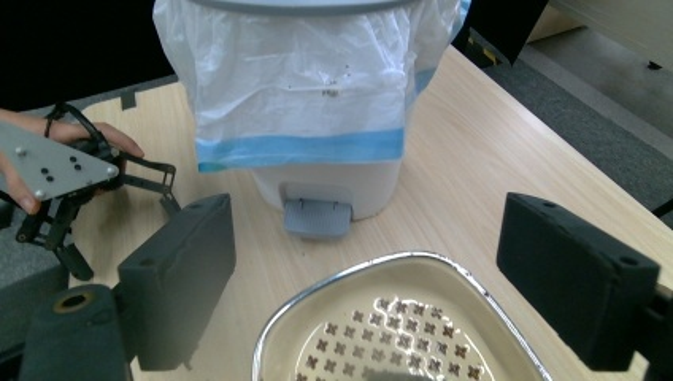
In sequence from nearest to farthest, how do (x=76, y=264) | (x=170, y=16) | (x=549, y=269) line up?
(x=549, y=269)
(x=170, y=16)
(x=76, y=264)

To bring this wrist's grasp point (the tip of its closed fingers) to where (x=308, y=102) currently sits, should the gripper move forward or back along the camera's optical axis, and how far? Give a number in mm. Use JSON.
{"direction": "forward", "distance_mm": 93}

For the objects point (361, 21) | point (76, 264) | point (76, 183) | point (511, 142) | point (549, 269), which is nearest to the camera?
point (549, 269)

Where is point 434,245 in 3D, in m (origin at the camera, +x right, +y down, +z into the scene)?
(0.104, 0.057, 0.361)

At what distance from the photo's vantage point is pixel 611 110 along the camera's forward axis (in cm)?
143.0

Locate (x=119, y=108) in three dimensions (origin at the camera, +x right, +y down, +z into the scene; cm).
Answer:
(-32.4, -12.4, 51.5)

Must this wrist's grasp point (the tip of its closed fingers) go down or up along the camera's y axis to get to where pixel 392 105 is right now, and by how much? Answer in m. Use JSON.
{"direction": "up", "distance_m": 0.056}

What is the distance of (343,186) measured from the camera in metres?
0.327

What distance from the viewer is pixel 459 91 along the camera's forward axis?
513mm

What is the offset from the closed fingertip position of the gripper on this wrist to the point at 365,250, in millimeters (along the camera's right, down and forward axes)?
(23, 53, 248)

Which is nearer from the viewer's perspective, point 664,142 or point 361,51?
point 361,51

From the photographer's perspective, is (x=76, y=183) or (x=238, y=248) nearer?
(x=76, y=183)

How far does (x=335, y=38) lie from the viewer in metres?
0.188

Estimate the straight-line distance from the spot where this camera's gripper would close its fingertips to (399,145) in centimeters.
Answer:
9.8

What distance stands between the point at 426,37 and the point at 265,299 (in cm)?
26.3

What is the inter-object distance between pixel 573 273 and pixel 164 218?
0.403 meters

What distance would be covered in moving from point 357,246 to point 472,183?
0.162 meters

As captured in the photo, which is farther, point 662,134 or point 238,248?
point 662,134

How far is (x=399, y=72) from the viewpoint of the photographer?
182mm

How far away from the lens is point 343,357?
0.204 m

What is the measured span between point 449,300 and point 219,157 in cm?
17.8

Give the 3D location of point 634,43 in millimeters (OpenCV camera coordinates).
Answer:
(1133, -559, 1297)

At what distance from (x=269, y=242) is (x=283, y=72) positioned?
211 mm

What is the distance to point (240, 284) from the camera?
0.342 metres

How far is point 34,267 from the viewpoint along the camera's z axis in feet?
3.529

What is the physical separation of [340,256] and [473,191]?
0.578 ft

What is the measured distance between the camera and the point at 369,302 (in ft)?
0.732
